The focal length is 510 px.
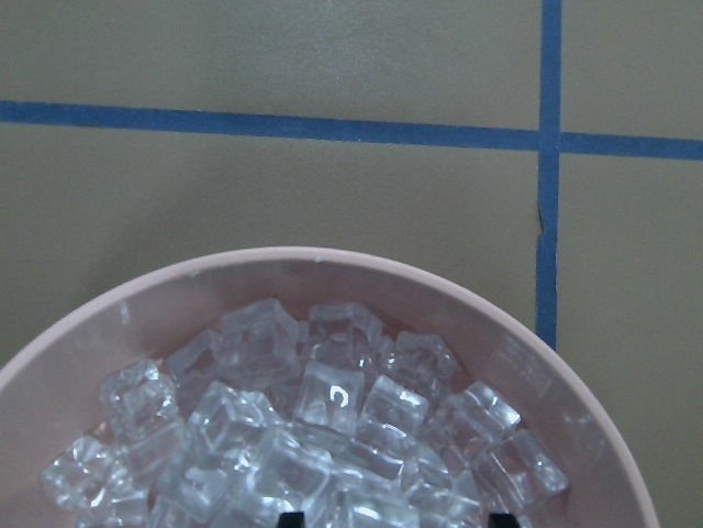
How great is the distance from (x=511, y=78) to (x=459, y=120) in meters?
0.033

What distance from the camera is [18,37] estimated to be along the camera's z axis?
0.751 ft

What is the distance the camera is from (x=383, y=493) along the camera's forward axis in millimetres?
171

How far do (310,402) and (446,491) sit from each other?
0.056 m

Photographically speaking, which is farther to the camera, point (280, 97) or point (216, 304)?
point (280, 97)

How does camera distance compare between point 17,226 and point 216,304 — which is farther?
point 17,226

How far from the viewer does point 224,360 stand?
17.7 cm

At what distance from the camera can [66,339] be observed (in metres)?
0.131

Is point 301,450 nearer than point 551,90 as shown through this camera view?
Yes

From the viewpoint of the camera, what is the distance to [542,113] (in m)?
0.241

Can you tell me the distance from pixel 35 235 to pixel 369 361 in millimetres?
160

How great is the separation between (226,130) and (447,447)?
16.3cm

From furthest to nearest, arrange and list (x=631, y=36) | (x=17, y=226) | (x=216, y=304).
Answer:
(x=631, y=36) > (x=17, y=226) > (x=216, y=304)

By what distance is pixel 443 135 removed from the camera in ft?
0.779

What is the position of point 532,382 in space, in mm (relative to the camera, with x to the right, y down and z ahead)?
(53, 36, 151)

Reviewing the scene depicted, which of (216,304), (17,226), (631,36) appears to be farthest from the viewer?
(631,36)

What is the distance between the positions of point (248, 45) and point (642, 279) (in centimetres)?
21.4

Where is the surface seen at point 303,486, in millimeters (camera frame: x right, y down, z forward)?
(-16, 73, 167)

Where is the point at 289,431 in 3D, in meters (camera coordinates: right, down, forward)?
(-0.021, 0.057, 0.170)

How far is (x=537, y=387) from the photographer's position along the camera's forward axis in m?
0.151

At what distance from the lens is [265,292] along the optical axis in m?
0.167

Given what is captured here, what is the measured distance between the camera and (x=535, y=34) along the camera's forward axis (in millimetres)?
243

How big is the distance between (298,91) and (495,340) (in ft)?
0.491
